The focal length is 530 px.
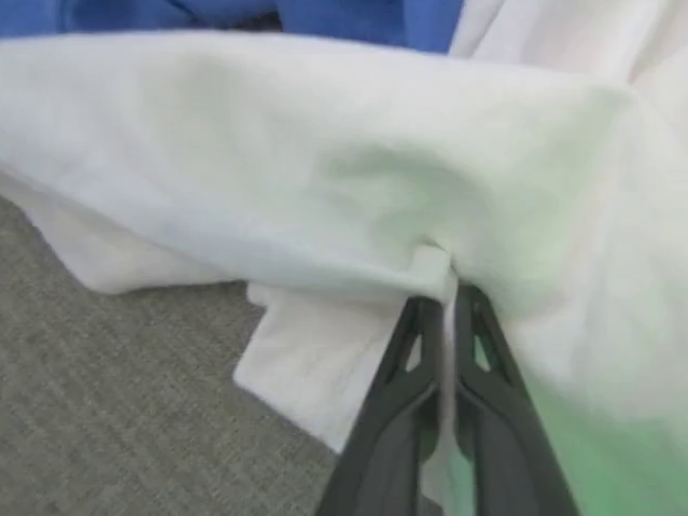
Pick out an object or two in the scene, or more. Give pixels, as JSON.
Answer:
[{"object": "white fabric", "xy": [440, 284]}]

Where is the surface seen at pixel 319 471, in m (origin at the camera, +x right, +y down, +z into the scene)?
(-0.005, 0.047, 0.120)

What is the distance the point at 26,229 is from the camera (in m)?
0.14

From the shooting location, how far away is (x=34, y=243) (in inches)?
5.35

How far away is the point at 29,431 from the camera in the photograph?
0.13 metres

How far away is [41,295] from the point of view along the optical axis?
0.13 metres

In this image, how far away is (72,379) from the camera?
128 millimetres

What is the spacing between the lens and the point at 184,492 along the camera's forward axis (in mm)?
121

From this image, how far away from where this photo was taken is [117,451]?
124 mm

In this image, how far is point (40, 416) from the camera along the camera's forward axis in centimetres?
12.6

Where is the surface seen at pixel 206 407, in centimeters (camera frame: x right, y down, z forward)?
(-3.0, 3.3, 12.5)
